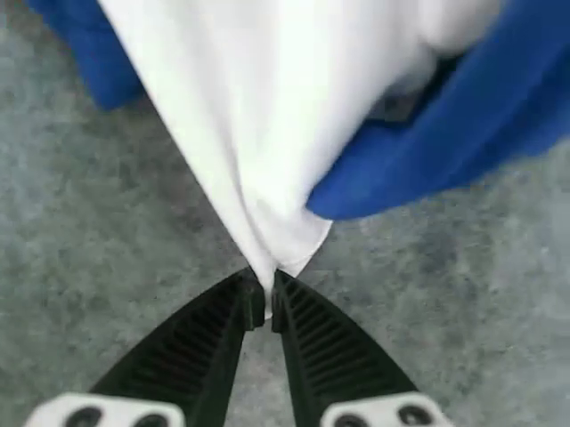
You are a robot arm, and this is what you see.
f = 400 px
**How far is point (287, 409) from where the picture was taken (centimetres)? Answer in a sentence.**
The camera sees point (287, 409) at a depth of 16.4 centimetres.

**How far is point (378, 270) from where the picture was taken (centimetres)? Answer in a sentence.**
The camera sees point (378, 270) at a depth of 13.8 centimetres.

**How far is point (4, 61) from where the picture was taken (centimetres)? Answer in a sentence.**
The camera sees point (4, 61) at a depth of 10.7 centimetres.

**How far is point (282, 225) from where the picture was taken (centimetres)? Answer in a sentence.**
The camera sees point (282, 225) at a depth of 11.9 centimetres.

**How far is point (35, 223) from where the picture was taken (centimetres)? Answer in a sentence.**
The camera sees point (35, 223) at a depth of 12.7 centimetres.

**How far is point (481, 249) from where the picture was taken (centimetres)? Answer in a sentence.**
The camera sees point (481, 249) at a depth of 13.4 centimetres.

